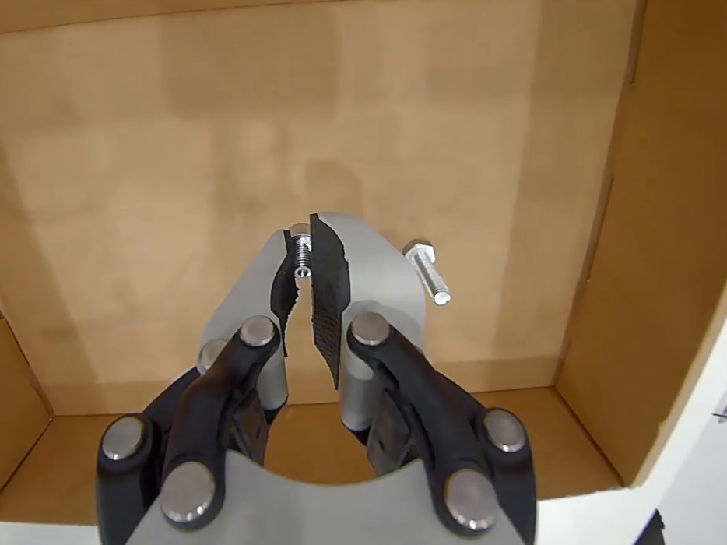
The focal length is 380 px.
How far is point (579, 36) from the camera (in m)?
0.14
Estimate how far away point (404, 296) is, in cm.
9.7
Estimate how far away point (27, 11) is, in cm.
12.2
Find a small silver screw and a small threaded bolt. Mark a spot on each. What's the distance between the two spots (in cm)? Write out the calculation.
Small silver screw: at (419, 251), depth ≈ 17.4 cm
Small threaded bolt: at (306, 260), depth ≈ 12.5 cm
Offset in the image plane ≈ 5.0 cm
Depth offset = 17.4 − 12.5 = 4.9 cm
Total distance = √(offset in the image plane² + depth offset²) = √(5.0² + 4.9²) = 7.0 cm
